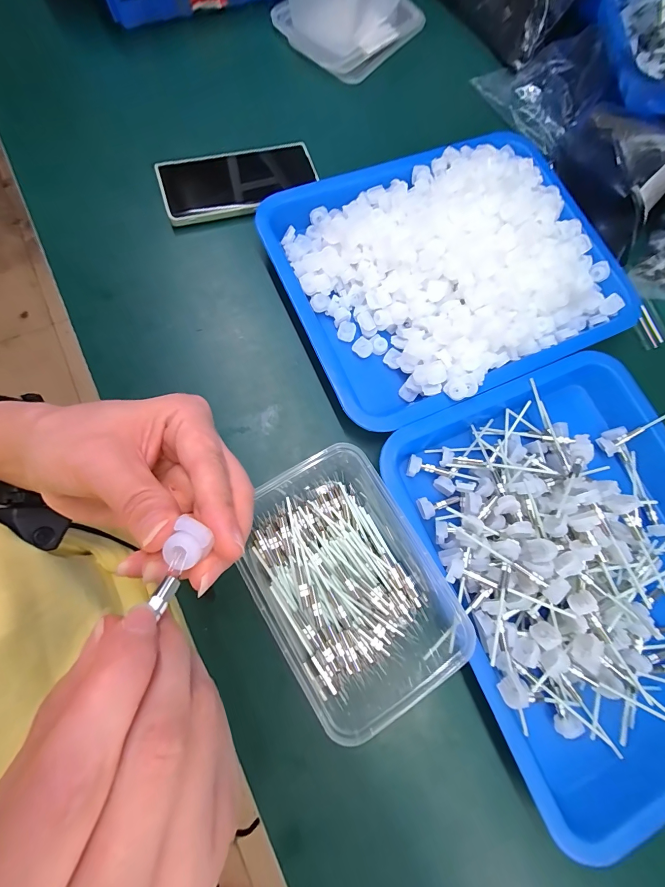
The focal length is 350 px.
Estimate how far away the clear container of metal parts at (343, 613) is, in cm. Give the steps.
Opposite edges: (273, 480), (410, 709)
Physical size across the view ≈ 20.2 cm
Size in pixels = sqrt((410 - 273)^2 + (709 - 480)^2) = 267 px
Depth = focal length * physical size / size in pixels = 350 * 20.2 / 267 = 26.5 cm
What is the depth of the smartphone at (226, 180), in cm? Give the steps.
Opposite edges: (162, 197), (317, 173)
Physical size across the view ≈ 16.7 cm
Size in pixels = sqrt((317 - 162)^2 + (197 - 173)^2) = 157 px
Depth = focal length * physical size / size in pixels = 350 * 16.7 / 157 = 37.2 cm
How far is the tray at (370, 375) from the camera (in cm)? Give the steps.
Opposite edges: (305, 333), (582, 213)
Physical size across the view ≈ 29.1 cm
Size in pixels = sqrt((582 - 305)^2 + (333 - 213)^2) = 302 px
Depth = focal length * physical size / size in pixels = 350 * 29.1 / 302 = 33.7 cm
